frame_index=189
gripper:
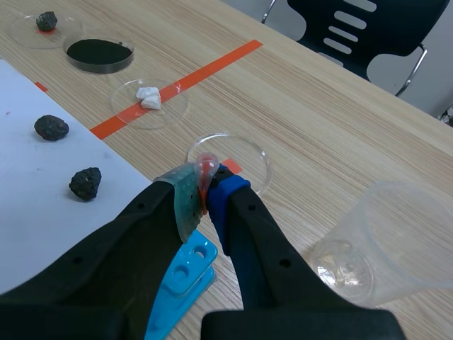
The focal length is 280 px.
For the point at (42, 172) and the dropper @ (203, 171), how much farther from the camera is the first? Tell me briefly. Something like 146 millimeters.
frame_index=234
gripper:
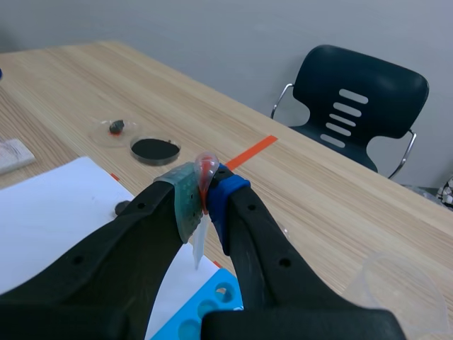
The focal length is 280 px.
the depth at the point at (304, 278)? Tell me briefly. Around 61 millimeters.
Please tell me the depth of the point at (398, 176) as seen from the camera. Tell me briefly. 1573 millimeters from the camera.
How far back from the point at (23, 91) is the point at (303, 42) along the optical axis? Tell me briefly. I'd say 546 millimeters.
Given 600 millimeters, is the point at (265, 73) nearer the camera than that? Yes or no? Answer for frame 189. Yes
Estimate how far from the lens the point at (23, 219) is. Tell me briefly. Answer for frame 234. It's about 348 millimeters away.
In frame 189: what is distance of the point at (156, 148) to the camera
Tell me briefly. Depth: 302 millimeters.
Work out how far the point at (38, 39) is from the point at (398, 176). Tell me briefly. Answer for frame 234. Somewhere around 1908 millimeters.
